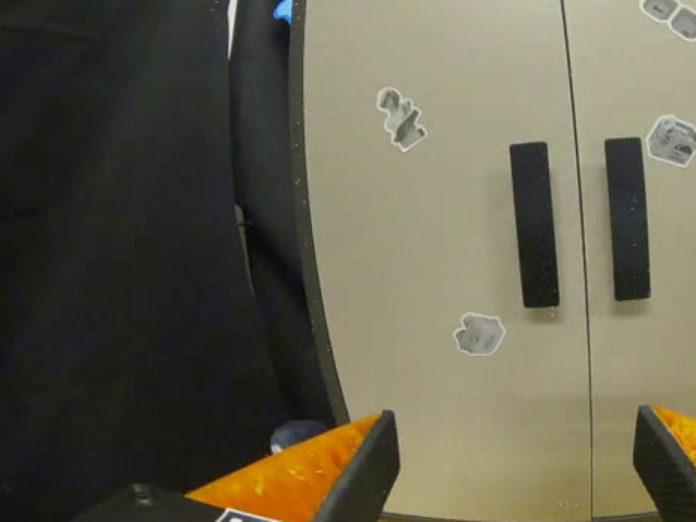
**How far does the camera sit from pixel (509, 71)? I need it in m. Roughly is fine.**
Close to 0.35 m.

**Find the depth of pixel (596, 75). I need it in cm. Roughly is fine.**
That's 32 cm.

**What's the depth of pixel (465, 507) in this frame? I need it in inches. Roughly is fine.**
I'd estimate 19 in.

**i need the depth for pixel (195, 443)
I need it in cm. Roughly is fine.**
Estimated at 97 cm.

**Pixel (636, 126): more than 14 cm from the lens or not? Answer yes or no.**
Yes.

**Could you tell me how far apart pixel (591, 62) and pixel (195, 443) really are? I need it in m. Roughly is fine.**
It's about 1.07 m.

